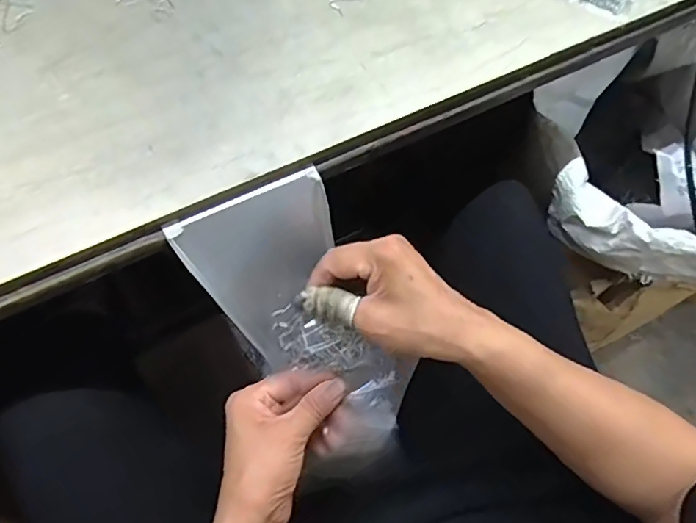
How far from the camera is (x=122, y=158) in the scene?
37.9cm

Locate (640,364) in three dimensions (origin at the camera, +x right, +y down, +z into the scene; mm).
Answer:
(627, 221, 1132)

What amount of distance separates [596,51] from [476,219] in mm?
177

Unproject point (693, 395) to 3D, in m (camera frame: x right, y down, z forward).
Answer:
(0.763, 0.296, 1.167)

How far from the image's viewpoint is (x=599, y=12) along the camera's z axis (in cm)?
44.9

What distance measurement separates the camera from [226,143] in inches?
15.29

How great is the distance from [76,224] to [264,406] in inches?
7.07

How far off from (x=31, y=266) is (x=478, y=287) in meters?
0.383

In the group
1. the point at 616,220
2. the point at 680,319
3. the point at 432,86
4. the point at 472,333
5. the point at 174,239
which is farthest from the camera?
the point at 680,319

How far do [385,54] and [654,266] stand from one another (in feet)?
1.106

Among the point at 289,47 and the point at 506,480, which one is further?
the point at 506,480

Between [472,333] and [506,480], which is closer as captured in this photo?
[472,333]

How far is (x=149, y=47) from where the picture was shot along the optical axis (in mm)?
414

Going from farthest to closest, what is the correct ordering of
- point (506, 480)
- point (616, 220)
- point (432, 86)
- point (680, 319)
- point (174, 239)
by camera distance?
point (680, 319) > point (616, 220) > point (506, 480) > point (432, 86) > point (174, 239)

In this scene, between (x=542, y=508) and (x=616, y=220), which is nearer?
(x=542, y=508)

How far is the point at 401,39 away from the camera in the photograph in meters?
0.423

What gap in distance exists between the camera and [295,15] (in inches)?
16.99

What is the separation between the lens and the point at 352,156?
0.403 meters

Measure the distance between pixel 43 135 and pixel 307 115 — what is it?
19.2cm

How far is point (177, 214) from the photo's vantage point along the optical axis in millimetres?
375

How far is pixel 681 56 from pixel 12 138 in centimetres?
68.2

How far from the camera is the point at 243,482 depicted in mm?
347

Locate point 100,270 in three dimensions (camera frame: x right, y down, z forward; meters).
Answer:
(-0.173, 0.006, 0.369)
